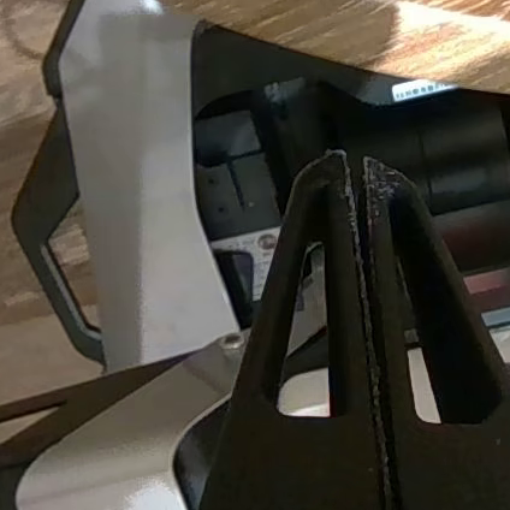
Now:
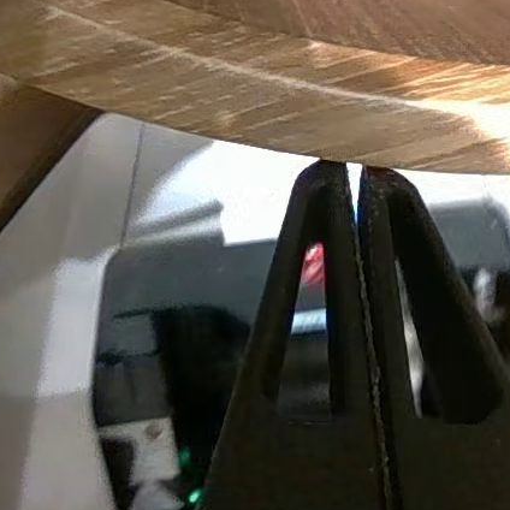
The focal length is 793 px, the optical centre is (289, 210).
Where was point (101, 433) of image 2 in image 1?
[213, 245]
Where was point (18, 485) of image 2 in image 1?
[136, 300]
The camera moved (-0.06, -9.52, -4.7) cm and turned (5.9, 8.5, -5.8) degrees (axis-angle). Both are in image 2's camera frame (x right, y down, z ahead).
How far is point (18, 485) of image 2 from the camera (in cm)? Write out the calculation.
Match in image 1: (136, 300)
Lens distortion: small
With the camera's turn undone = (136, 300) rotated by (-5.9, -8.5, 5.8) degrees = (-7, 366)
Shift in y = 366 - 485 = -119 px
Pixels from centre = 366 - 210 = 156 px
Depth = (focal length × move down - pixels from centre × move ahead) / shift = (793 × (-9.52) - 156 × (-4.7)) / (-119) = (-7549.36 - (-733.2)) / (-119) = -6816.16 / (-119) = 57.3 cm
